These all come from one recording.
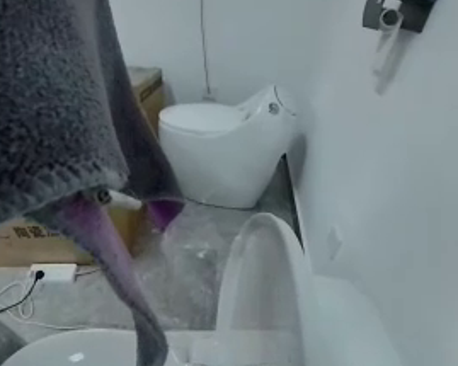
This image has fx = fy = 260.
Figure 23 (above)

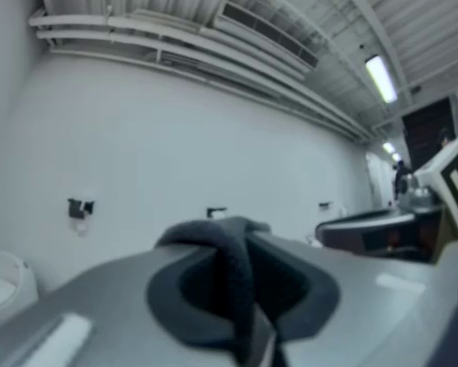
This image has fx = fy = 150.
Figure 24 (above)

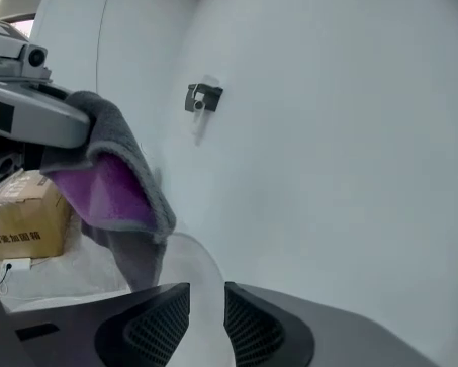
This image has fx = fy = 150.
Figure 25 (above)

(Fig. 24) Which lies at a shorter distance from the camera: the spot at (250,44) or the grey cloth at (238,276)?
the grey cloth at (238,276)
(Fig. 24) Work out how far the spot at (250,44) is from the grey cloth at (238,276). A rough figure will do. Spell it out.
one hundred seventy-six centimetres
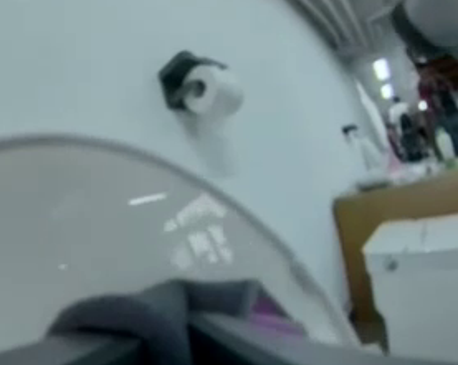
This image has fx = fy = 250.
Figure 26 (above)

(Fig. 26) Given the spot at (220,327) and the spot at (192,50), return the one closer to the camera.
the spot at (220,327)
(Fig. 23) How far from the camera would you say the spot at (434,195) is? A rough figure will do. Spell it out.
thirty-seven centimetres
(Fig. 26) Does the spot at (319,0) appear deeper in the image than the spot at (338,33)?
no
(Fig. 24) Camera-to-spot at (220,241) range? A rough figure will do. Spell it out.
nine centimetres
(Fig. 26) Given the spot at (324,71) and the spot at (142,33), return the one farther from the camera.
the spot at (324,71)
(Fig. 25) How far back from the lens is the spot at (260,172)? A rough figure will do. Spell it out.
forty-five centimetres
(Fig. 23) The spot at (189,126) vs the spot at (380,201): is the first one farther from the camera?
yes
